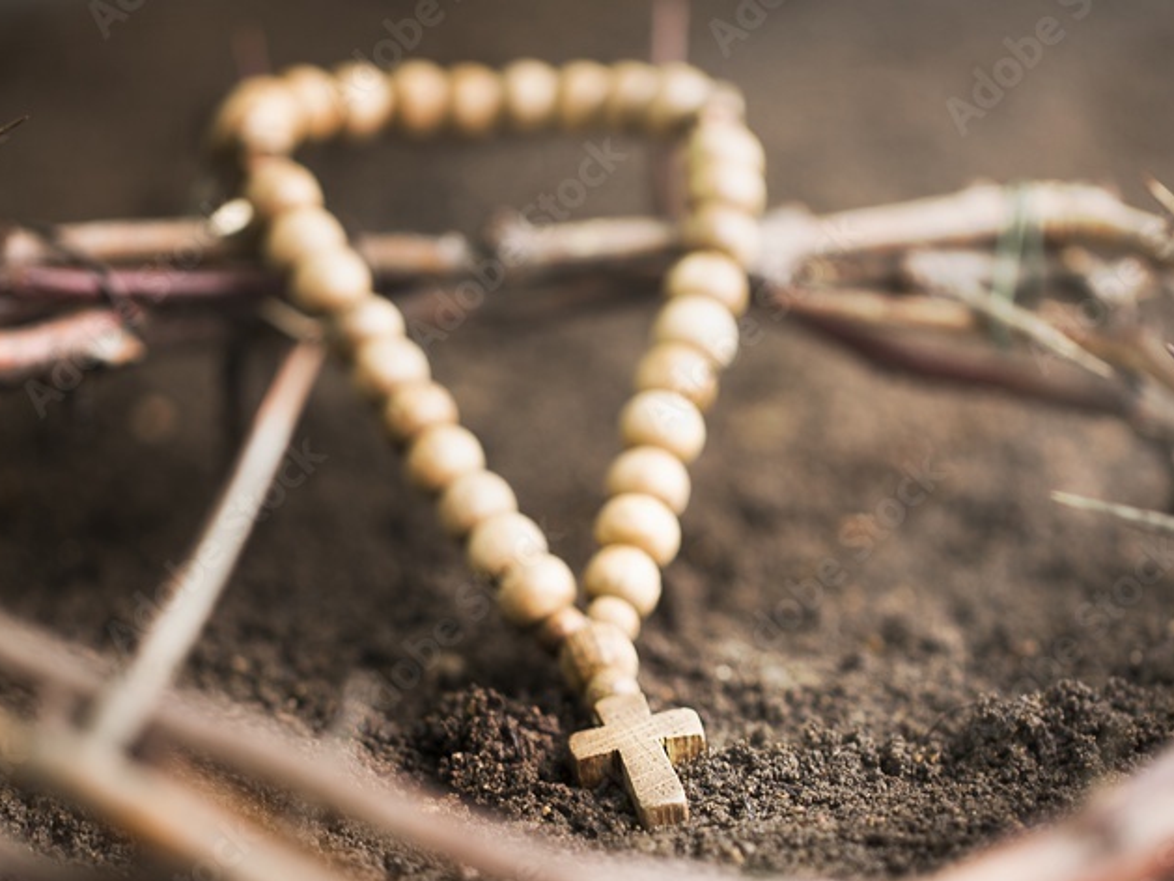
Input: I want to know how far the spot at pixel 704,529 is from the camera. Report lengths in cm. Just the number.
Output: 32.5
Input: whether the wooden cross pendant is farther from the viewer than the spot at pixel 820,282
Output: No
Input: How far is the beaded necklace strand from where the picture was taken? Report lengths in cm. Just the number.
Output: 27.1
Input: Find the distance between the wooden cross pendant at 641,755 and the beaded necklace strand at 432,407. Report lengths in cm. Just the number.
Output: 6.2
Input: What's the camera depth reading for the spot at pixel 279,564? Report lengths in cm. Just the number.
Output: 31.5
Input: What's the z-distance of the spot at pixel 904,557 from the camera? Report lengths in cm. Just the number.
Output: 31.9
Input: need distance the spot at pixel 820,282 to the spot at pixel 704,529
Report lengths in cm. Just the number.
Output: 4.5
